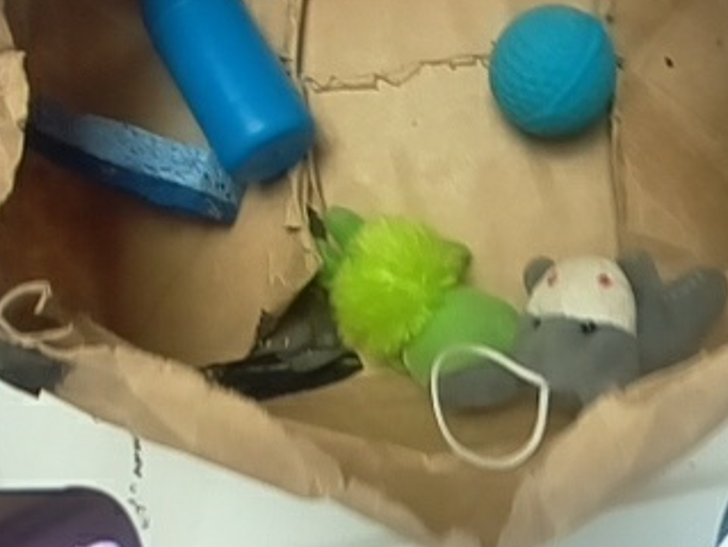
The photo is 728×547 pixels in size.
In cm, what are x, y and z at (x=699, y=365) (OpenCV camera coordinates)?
(6.6, 1.8, 14.5)

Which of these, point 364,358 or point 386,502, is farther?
point 364,358

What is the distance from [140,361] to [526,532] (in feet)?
0.266

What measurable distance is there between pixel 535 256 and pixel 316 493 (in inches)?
5.66

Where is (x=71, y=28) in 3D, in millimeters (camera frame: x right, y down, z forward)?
(-109, -91, 280)

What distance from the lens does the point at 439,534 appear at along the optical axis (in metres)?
0.137

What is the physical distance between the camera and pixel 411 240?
236 mm

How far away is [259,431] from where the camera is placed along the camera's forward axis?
14.5 cm

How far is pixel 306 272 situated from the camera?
24.2cm

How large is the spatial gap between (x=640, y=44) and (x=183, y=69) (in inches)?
6.14

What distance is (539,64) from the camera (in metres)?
0.224

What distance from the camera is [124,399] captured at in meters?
0.151

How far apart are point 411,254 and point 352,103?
0.067 meters

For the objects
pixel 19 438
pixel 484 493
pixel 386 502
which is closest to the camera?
pixel 386 502

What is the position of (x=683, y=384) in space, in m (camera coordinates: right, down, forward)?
(0.063, 0.022, 0.144)

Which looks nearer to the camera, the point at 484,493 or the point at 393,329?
the point at 484,493

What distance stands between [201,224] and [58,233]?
0.168ft

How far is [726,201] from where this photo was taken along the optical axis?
0.833ft

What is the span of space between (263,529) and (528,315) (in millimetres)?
131

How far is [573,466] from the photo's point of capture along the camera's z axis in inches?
5.62

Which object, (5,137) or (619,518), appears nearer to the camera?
(5,137)

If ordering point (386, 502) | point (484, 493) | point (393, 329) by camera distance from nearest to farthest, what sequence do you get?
point (386, 502), point (484, 493), point (393, 329)

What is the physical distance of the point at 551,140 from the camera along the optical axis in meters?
0.260
